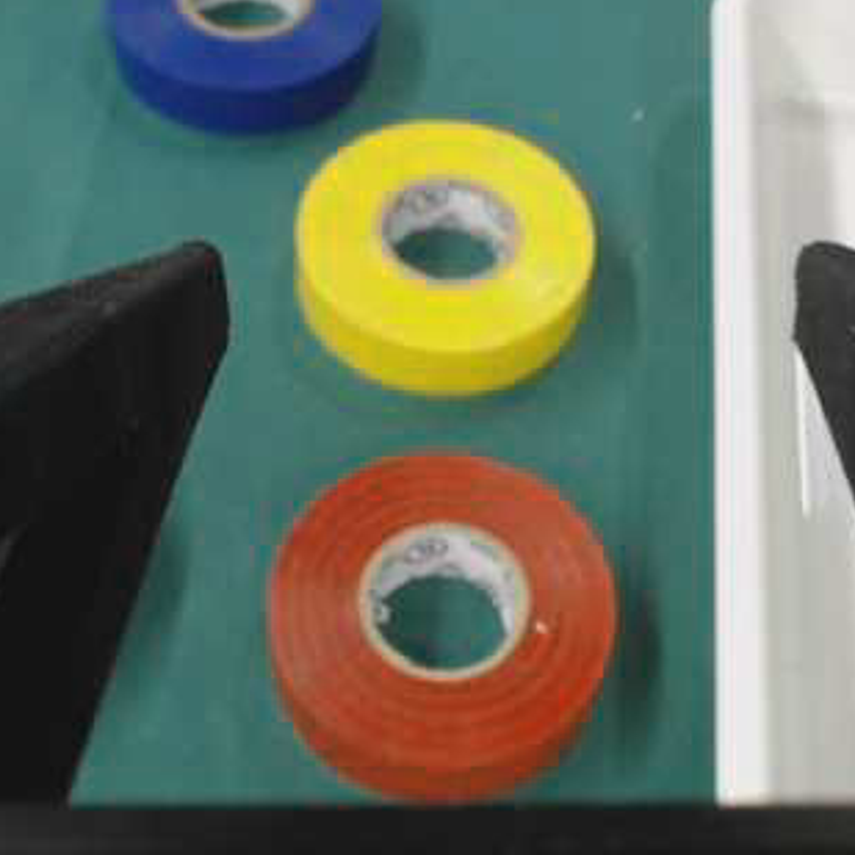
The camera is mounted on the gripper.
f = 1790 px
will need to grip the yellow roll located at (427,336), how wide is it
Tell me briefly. 2.9 inches
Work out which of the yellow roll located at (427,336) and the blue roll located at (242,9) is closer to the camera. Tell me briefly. The yellow roll is nearer the lens.
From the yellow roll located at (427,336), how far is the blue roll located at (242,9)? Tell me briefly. They're about 5.3 inches apart.
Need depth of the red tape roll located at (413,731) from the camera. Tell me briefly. The red tape roll located at (413,731) sits about 14.2 inches away.
